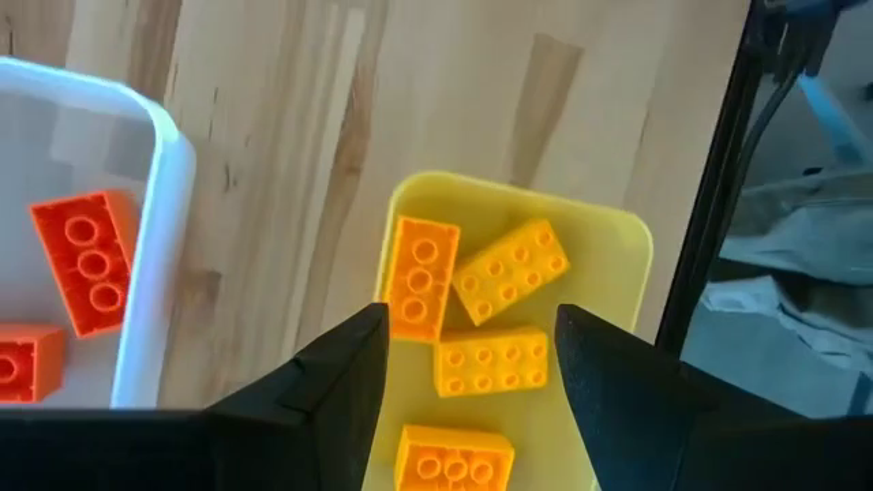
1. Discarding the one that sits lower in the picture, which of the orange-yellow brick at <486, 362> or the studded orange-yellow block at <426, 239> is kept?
The studded orange-yellow block
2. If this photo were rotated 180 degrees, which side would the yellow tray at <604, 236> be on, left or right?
Left
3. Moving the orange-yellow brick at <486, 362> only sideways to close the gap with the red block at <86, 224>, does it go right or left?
Left
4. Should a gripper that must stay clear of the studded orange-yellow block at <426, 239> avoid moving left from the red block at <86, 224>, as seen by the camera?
No
